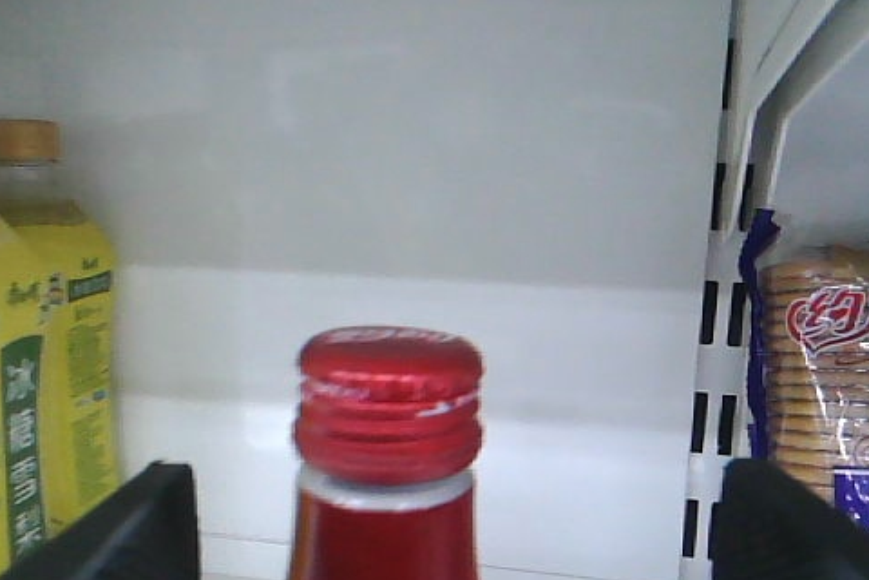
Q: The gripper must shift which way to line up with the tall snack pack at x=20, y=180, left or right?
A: left
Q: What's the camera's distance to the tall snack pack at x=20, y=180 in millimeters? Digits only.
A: 376
